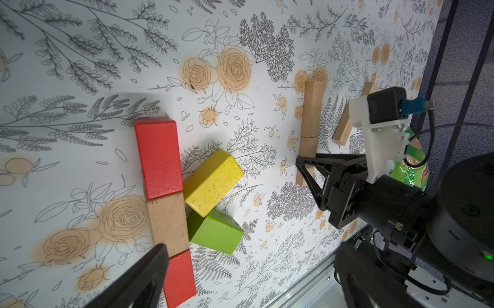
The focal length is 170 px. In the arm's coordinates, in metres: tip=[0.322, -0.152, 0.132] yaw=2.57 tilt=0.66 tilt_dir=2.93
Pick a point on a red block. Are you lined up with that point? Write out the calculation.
Red block: pixel (155, 130)
Spot straight below the gripper: (196, 192)
Offset right in the picture ≈ -0.028 m
Offset up in the picture ≈ 0.056 m
Picture right, in the arm's axes = (cos(yaw), sin(yaw)) = (cos(2.57), sin(2.57)) = (-0.841, 0.541)
Picture up, in the arm's axes = (-sin(yaw), cos(yaw)) = (-0.541, -0.841)
Move = offset right × picture right + offset up × picture up = -0.028 × (-0.841, 0.541) + 0.056 × (-0.541, -0.841) = (-0.007, -0.062) m
New position = tip + move = (0.322, -0.152) + (-0.007, -0.062) = (0.315, -0.214) m
Length of the move = √((-0.007)² + (-0.062)²) = 0.062 m
Lined up (within 0.02 m)? 0.062 ≥ 0.02, so no
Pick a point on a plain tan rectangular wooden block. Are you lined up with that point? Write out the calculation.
Plain tan rectangular wooden block: pixel (165, 208)
Spot straight below the gripper: (196, 192)
Offset right in the picture ≈ -0.028 m
Offset up in the picture ≈ -0.007 m
Picture right, in the arm's axes = (cos(yaw), sin(yaw)) = (cos(2.57), sin(2.57)) = (-0.841, 0.541)
Picture up, in the arm's axes = (-sin(yaw), cos(yaw)) = (-0.541, -0.841)
Move = offset right × picture right + offset up × picture up = -0.028 × (-0.841, 0.541) + (-0.007) × (-0.541, -0.841) = (0.027, -0.009) m
New position = tip + move = (0.322, -0.152) + (0.027, -0.009) = (0.349, -0.161) m
Length of the move = √(0.027² + (-0.009)²) = 0.028 m
Lined up (within 0.02 m)? 0.028 ≥ 0.02, so no
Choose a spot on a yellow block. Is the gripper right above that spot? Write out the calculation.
Yellow block: pixel (213, 179)
Spot straight below the gripper: (196, 192)
Offset right in the picture ≈ 0.017 m
Offset up in the picture ≈ 0.009 m
Picture right, in the arm's axes = (cos(yaw), sin(yaw)) = (cos(2.57), sin(2.57)) = (-0.841, 0.541)
Picture up, in the arm's axes = (-sin(yaw), cos(yaw)) = (-0.541, -0.841)
Move = offset right × picture right + offset up × picture up = 0.017 × (-0.841, 0.541) + 0.009 × (-0.541, -0.841) = (-0.019, 0.002) m
New position = tip + move = (0.322, -0.152) + (-0.019, 0.002) = (0.303, -0.150) m
Length of the move = √((-0.019)² + 0.002²) = 0.019 m
Lined up (within 0.02 m)? 0.019 < 0.02, so yes
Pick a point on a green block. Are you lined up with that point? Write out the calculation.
Green block: pixel (215, 231)
Spot straight below the gripper: (196, 192)
Offset right in the picture ≈ 0.016 m
Offset up in the picture ≈ -0.048 m
Picture right, in the arm's axes = (cos(yaw), sin(yaw)) = (cos(2.57), sin(2.57)) = (-0.841, 0.541)
Picture up, in the arm's axes = (-sin(yaw), cos(yaw)) = (-0.541, -0.841)
Move = offset right × picture right + offset up × picture up = 0.016 × (-0.841, 0.541) + (-0.048) × (-0.541, -0.841) = (0.013, 0.049) m
New position = tip + move = (0.322, -0.152) + (0.013, 0.049) = (0.335, -0.103) m
Length of the move = √(0.013² + 0.049²) = 0.051 m
Lined up (within 0.02 m)? 0.051 ≥ 0.02, so no
